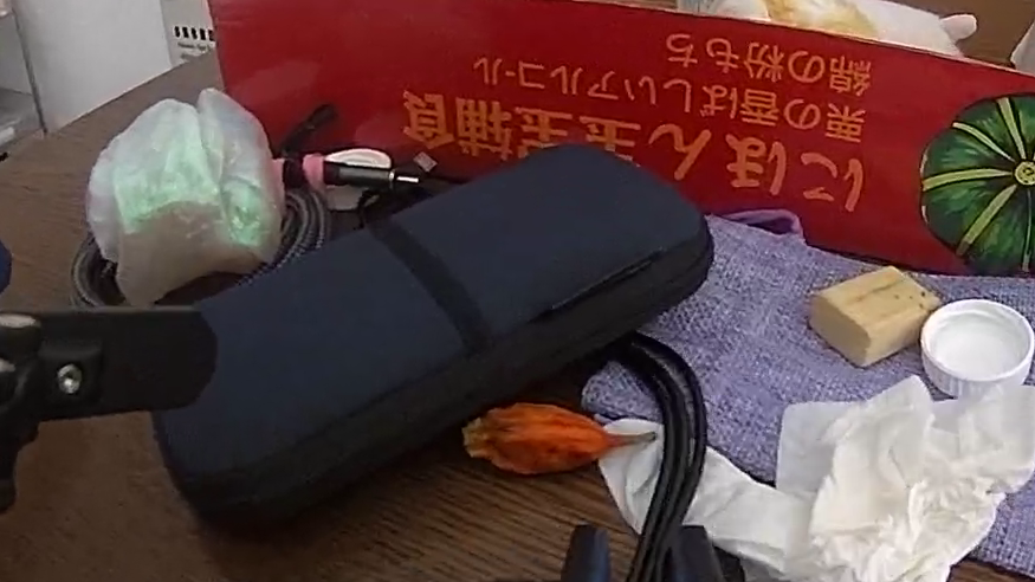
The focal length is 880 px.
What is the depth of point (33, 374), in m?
0.109
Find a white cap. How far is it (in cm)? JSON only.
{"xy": [977, 348], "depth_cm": 21.8}
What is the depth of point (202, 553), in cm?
17.7
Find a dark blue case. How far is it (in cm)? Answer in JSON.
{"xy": [425, 316], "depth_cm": 19.2}
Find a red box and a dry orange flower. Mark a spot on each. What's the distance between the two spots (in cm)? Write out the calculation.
Red box: pixel (661, 127), depth ≈ 26.4 cm
Dry orange flower: pixel (537, 440), depth ≈ 19.2 cm
Difference in the image plane ≈ 9.2 cm
Depth difference = 26.4 - 19.2 = 7.2 cm
Straight-line distance = √(difference in the image plane² + depth difference²) = √(9.2² + 7.2²) = 11.7 cm
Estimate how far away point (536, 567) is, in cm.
17.9
